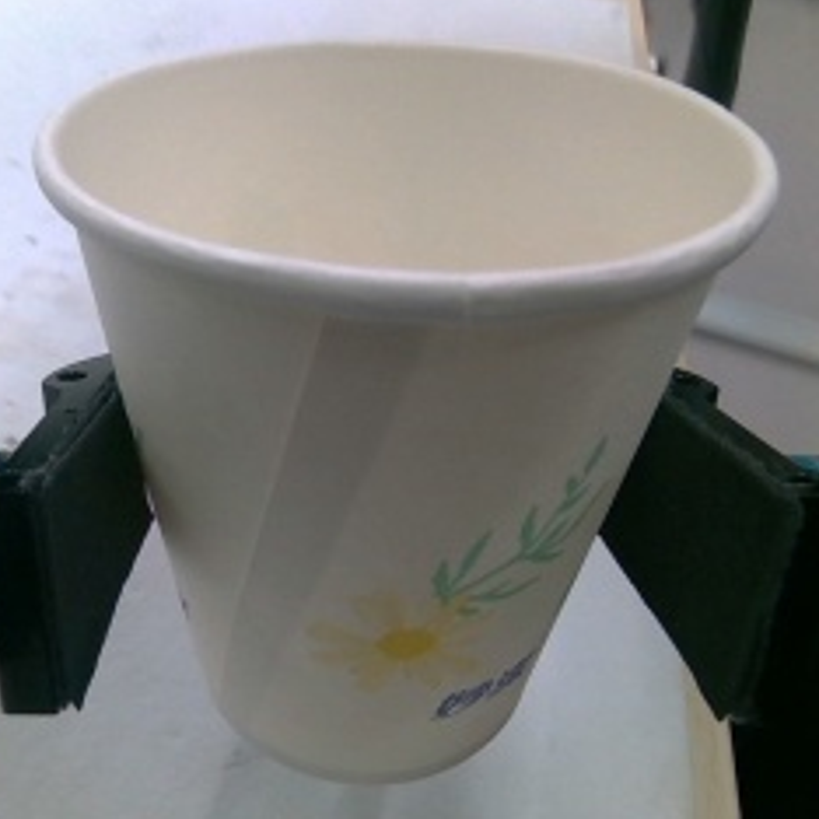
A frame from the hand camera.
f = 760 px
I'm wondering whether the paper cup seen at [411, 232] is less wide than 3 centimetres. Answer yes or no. no
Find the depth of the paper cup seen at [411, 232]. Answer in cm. Its depth is about 10.3 centimetres.
